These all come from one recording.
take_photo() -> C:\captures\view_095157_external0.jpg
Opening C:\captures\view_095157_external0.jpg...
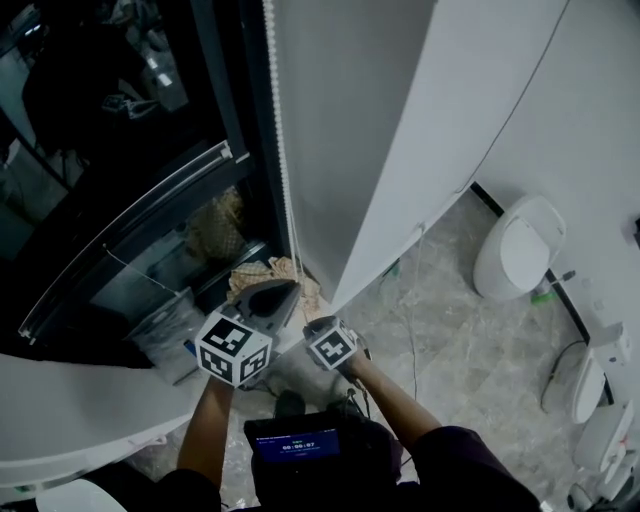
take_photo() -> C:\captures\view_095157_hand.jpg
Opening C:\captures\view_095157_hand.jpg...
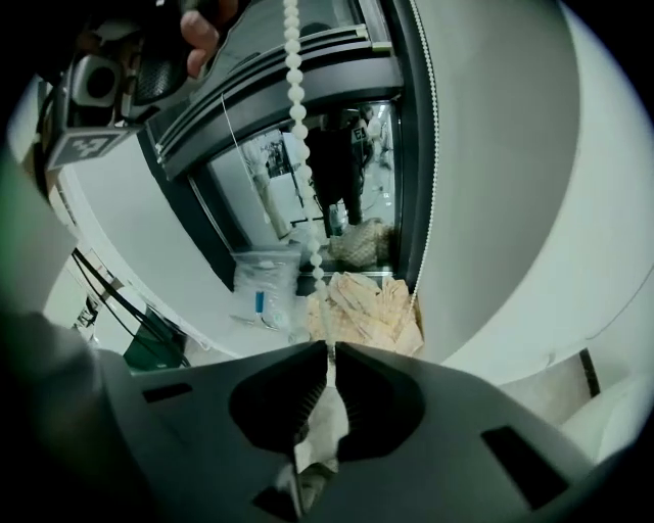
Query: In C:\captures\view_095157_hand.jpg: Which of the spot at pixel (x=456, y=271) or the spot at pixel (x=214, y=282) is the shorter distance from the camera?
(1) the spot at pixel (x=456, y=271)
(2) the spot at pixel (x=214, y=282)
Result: (1)
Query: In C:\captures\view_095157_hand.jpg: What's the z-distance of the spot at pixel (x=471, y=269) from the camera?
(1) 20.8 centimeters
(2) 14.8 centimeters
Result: (2)
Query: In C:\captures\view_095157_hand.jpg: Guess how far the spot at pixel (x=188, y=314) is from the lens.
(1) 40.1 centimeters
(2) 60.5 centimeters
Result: (1)
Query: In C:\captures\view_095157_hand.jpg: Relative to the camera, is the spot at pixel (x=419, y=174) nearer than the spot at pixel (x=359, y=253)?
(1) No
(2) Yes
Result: (2)
